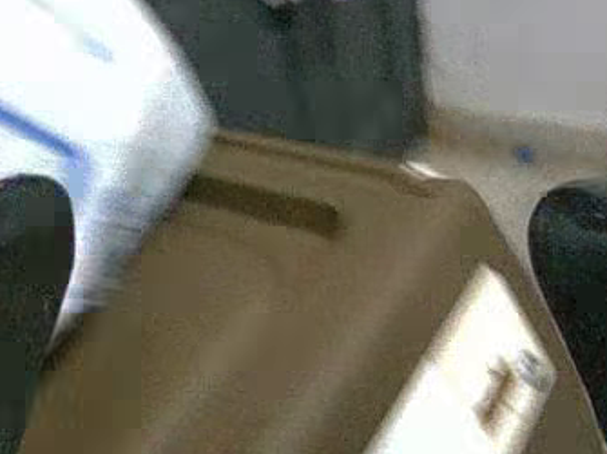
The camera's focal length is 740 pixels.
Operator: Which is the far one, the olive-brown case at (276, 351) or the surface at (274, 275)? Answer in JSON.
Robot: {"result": "surface at (274, 275)"}
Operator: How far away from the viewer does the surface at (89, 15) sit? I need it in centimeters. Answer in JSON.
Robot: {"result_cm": 27.0}
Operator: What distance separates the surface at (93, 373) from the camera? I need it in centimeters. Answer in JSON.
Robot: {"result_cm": 25.9}
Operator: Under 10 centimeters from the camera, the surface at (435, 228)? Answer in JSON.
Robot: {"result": false}
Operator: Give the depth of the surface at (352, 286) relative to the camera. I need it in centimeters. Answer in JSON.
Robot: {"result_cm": 25.5}
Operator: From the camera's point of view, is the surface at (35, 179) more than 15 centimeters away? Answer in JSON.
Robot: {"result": false}
